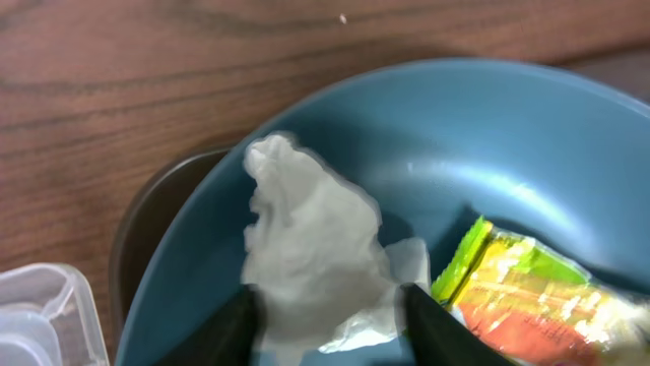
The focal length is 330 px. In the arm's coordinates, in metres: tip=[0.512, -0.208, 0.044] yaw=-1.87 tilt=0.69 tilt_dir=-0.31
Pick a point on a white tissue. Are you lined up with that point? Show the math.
White tissue: at (319, 268)
Going straight down, the gripper lands at: (324, 300)
Error right in the image ≈ -0.001 m
Error up in the image ≈ 0.009 m
Image right, in the arm's axes = (cos(yaw), sin(yaw)) = (cos(-1.87), sin(-1.87)) = (-0.295, -0.956)
Image up, in the arm's axes = (-sin(yaw), cos(yaw)) = (0.956, -0.295)
Move = error right · image right + error up · image up = -0.001 · (-0.295, -0.956) + 0.009 · (0.956, -0.295) = (0.009, -0.002) m
Goal = tip + move = (0.512, -0.208) + (0.009, -0.002) = (0.521, -0.210) m
Length of the move = √(0.009² + (-0.002)²) = 0.009 m
Lined up (within 0.02 m)? 0.009 < 0.02, so yes
